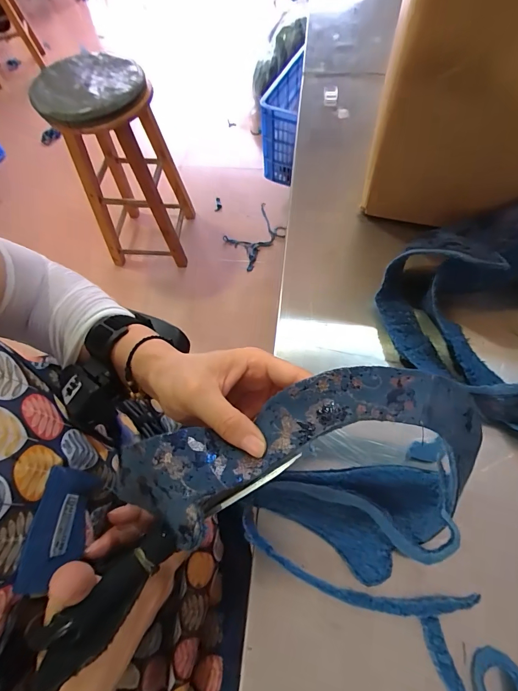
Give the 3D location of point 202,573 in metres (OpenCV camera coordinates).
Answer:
(-0.065, 0.259, 0.406)

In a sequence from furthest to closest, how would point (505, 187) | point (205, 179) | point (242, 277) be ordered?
point (205, 179)
point (242, 277)
point (505, 187)

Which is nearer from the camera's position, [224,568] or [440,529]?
[440,529]

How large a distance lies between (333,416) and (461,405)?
2.86 inches

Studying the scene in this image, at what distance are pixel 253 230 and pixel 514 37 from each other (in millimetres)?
1298

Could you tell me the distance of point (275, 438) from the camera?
216 mm

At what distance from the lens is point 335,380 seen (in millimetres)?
207

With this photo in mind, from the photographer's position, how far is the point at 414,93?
26.6cm

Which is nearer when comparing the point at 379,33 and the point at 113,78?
the point at 379,33

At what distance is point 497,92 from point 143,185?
108.4 centimetres

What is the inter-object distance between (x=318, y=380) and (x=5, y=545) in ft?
0.691

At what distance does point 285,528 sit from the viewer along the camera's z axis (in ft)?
1.755

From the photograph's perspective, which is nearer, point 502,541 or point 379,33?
point 502,541

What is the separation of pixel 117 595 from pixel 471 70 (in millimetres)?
390

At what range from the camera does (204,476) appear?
20.5 centimetres

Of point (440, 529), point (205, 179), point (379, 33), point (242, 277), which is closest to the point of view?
point (440, 529)

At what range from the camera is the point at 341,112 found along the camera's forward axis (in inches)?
17.89

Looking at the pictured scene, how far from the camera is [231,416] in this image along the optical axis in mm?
220

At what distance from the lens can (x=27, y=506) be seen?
0.747 feet

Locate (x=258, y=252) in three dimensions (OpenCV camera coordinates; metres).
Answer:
(-0.003, -0.370, 1.418)

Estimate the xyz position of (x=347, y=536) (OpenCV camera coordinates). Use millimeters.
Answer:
(60, 128, 241)

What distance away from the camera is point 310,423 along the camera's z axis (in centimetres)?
20.9

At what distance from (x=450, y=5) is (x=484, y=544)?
42.6 centimetres
